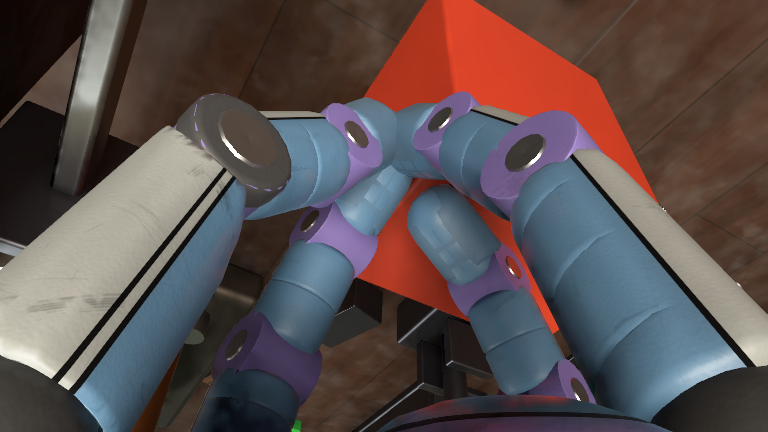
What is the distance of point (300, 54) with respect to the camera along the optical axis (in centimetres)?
47.5

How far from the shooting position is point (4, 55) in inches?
9.13

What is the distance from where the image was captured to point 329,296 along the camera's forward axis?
15.3 cm

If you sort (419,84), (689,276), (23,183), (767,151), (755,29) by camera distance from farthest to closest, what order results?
(767,151), (755,29), (23,183), (419,84), (689,276)

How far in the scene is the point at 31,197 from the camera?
248 millimetres

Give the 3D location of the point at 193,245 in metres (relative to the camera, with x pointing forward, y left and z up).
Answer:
(0.076, 0.027, -0.004)

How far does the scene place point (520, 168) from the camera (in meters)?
0.10

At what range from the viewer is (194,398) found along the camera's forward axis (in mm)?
915

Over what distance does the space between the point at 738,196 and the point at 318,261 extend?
1.896 ft

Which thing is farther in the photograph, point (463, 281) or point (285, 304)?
point (463, 281)

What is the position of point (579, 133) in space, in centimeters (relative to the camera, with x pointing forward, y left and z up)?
(9.5, -3.4, 1.4)

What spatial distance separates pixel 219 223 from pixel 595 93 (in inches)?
9.11

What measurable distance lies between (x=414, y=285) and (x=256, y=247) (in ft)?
1.52

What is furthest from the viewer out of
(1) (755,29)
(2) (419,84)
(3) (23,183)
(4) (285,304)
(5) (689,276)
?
(1) (755,29)

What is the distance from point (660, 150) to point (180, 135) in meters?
0.54

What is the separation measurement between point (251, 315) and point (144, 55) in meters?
0.41

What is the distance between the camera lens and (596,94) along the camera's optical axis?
10.45 inches

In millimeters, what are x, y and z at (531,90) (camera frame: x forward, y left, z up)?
(220, -59, 51)

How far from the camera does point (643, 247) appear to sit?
0.07m

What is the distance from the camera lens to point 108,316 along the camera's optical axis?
0.06 metres

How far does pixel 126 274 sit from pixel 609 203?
0.07m

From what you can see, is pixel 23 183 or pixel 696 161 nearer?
pixel 23 183

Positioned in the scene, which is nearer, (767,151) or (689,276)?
(689,276)
